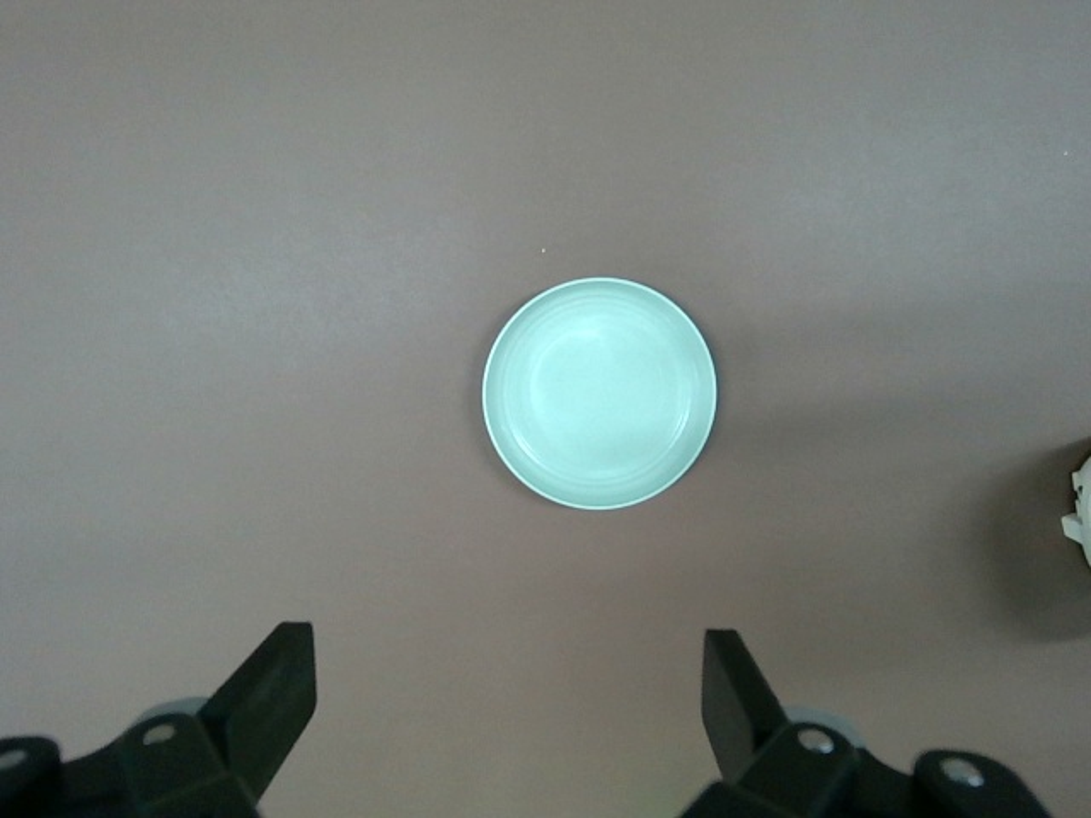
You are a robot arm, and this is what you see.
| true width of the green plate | 18.5 cm |
